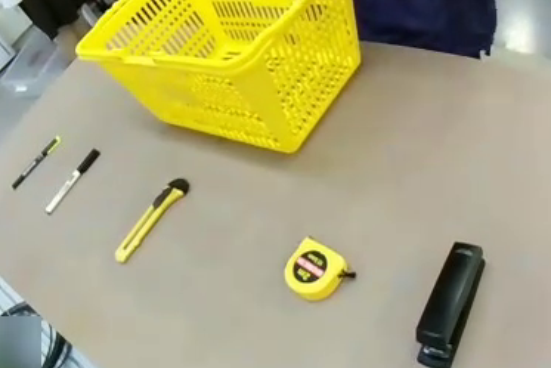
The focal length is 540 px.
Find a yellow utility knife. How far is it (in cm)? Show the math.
Location: (176, 189)
Edges: (116, 257), (185, 179)
Size in pixels = sqrt((185 - 116)**2 + (257 - 179)**2) = 104 px
True size ~ 14.4 cm
Distance = focal length * true size / size in pixels = 540 * 14.4 / 104 = 74.8 cm
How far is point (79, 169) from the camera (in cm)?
87.0
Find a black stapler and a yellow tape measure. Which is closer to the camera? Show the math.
Black stapler: at (446, 312), depth ~ 44.4 cm
Yellow tape measure: at (318, 268), depth ~ 55.6 cm
Compare the depths: 44.4 < 55.6
Closer: black stapler
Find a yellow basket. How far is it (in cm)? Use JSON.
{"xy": [210, 42], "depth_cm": 85.8}
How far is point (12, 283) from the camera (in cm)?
80.3
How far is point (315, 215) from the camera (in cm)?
62.0
